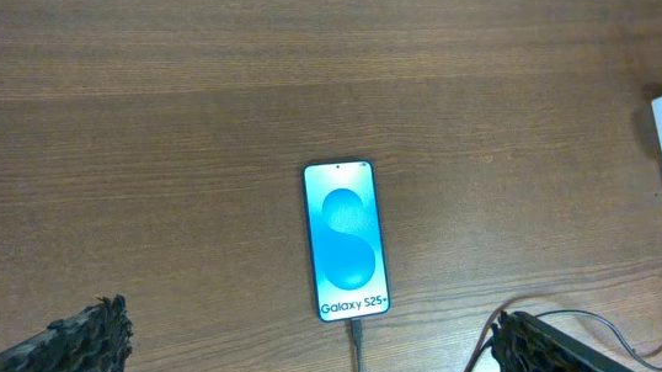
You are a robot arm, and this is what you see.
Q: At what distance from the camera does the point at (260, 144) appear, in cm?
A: 40.9 cm
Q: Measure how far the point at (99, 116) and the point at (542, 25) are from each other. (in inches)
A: 21.1 in
